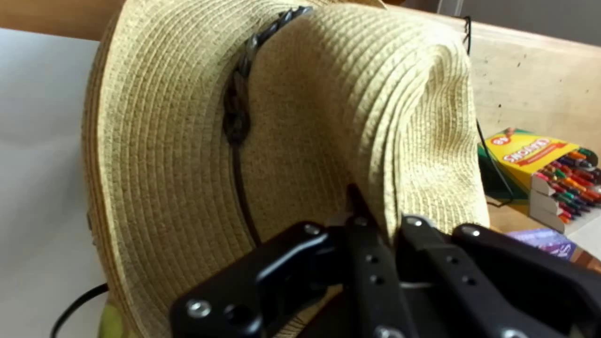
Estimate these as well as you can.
<question>Quick one: depth of point 411,62?</question>
<answer>0.141 metres</answer>
<question>Is point 414,78 further away from the camera than point 316,251? Write 1 for yes and 0 for no.</question>
<answer>1</answer>
<question>Tell me the distance between the camera and point 80,260.</question>
<answer>0.282 metres</answer>
